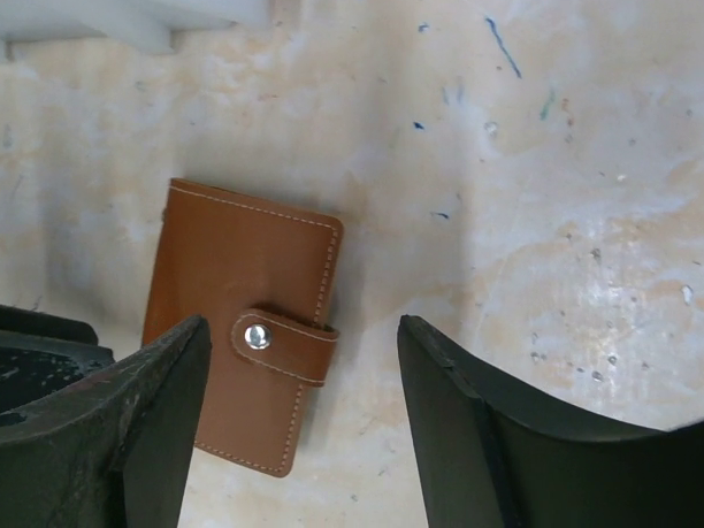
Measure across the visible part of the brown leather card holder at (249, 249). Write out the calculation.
Real size ≈ 10.3 cm
Edge pixels: (215, 453), (265, 200)
Apparent size = sqrt((265 - 215)^2 + (453 - 200)^2) = 258 px
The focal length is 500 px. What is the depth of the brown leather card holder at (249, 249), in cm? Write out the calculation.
Depth = focal length * real size / apparent size = 500 * 10.3 / 258 = 20.0 cm
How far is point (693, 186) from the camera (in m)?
0.160
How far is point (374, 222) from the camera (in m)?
0.192
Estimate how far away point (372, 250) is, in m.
0.193
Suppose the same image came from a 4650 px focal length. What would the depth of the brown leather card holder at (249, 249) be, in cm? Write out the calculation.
Depth = focal length * real size / apparent size = 4650 * 10.3 / 258 = 185.6 cm
